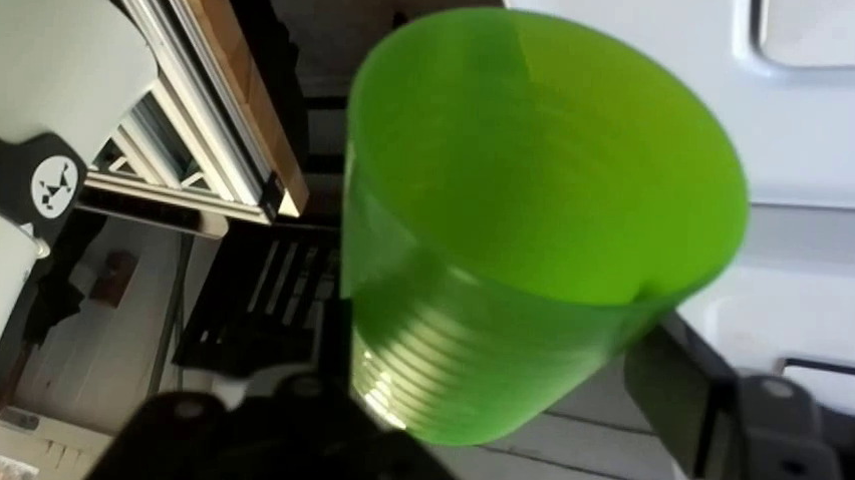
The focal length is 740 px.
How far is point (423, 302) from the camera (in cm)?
12.7
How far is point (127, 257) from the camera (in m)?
1.936
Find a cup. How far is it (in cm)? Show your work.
Position in the image: (541, 165)
Edges: (536, 415), (554, 16)
Apparent size = √((554 - 536)² + (415 - 16)²) = 399 px
True size ≈ 8.4 cm
Distance from the camera = focal length · true size / apparent size = 740 · 8.4 / 399 = 15.6 cm
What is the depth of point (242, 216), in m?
0.701
